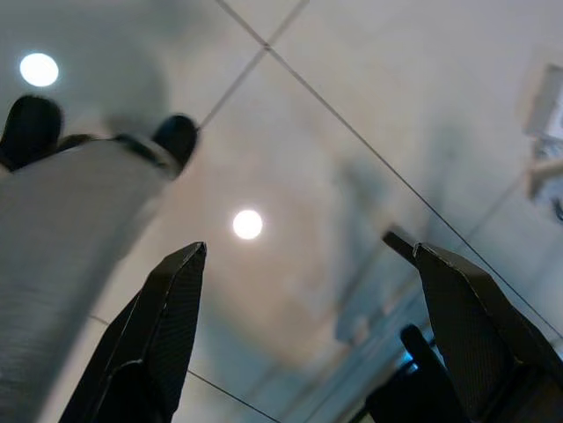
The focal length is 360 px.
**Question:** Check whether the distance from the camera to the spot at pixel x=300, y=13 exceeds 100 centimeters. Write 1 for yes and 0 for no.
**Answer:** 0

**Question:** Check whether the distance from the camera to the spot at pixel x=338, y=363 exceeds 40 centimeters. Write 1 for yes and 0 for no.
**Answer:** 1

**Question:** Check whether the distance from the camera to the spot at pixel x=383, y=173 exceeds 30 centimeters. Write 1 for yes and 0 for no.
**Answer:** 1

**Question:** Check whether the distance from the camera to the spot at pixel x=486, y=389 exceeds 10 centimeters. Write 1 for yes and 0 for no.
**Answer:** 0

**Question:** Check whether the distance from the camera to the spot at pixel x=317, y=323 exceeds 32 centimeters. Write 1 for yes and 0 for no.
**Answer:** 1

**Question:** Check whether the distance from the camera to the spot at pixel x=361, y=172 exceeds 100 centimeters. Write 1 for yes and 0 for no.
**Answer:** 0

